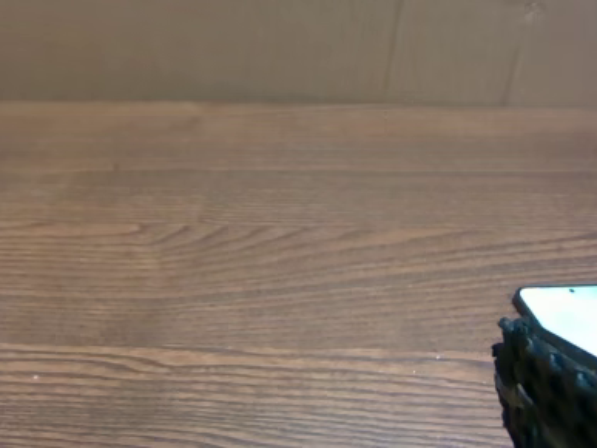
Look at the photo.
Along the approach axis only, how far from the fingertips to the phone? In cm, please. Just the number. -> 16.2
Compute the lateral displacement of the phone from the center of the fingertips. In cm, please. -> 22.5 right
